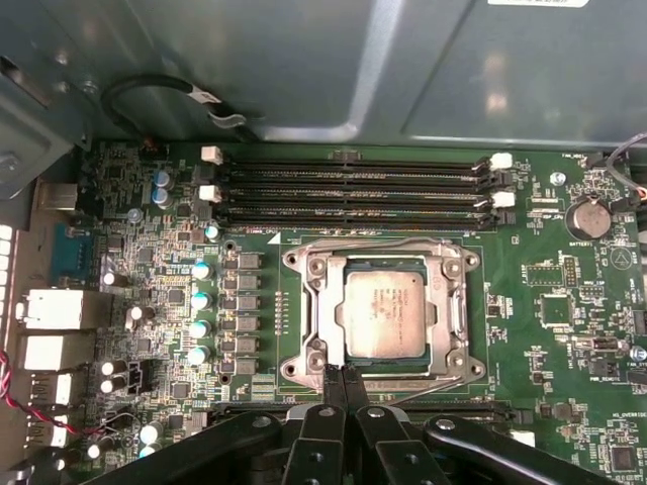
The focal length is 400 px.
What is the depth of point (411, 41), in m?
0.140
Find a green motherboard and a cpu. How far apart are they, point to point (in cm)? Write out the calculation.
Green motherboard: pixel (566, 304), depth ≈ 21.3 cm
Cpu: pixel (384, 314), depth ≈ 20.0 cm
Gap across the image ≈ 10.0 cm
Depth gap = 21.3 - 20.0 = 1.3 cm
Straight-line distance = √(gap across the image² + depth gap²) = √(10.0² + 1.3²) = 10.1 cm
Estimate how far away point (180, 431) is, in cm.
19.4
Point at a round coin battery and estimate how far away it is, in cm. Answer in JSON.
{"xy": [583, 216], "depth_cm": 21.4}
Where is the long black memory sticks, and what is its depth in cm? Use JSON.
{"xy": [354, 186], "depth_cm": 21.4}
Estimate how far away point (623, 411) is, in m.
0.206
